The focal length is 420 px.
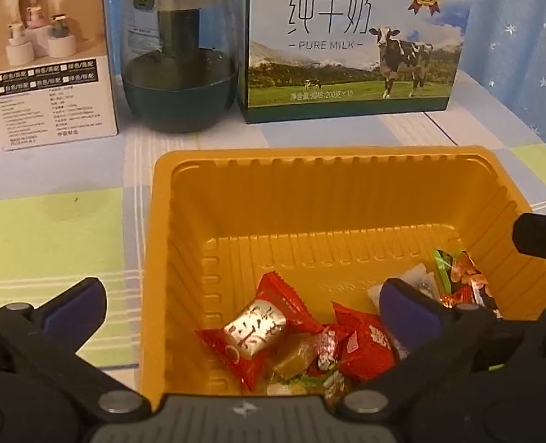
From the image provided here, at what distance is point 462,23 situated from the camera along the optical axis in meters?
0.43

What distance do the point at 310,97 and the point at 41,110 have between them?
0.956ft

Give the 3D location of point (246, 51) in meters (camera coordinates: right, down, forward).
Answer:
(-0.025, -0.170, 0.397)

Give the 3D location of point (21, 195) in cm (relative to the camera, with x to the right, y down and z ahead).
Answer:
(-23.4, -2.0, 34.1)

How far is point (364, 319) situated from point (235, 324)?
0.08 meters

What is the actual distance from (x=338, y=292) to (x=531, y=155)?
34.4 cm

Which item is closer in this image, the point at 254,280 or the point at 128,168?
the point at 254,280

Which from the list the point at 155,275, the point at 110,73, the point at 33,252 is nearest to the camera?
the point at 155,275

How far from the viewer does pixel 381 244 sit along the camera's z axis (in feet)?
1.08

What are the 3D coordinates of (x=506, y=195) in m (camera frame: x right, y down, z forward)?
(0.183, -0.016, 0.290)

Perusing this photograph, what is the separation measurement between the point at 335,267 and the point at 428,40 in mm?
303

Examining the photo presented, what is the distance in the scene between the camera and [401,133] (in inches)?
18.25

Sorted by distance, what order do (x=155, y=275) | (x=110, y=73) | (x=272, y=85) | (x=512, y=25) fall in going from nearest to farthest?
(x=155, y=275) → (x=110, y=73) → (x=272, y=85) → (x=512, y=25)

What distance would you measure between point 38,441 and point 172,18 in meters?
0.37

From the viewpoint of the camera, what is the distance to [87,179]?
0.36 metres

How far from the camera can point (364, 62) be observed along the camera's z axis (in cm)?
43.6

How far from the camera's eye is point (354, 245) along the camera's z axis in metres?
0.33

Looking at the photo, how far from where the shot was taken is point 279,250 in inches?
12.54

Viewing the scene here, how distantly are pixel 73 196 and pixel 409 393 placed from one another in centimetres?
35.1

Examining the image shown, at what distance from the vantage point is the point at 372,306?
0.29 metres

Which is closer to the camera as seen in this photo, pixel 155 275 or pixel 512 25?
pixel 155 275

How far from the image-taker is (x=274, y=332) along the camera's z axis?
0.772 ft
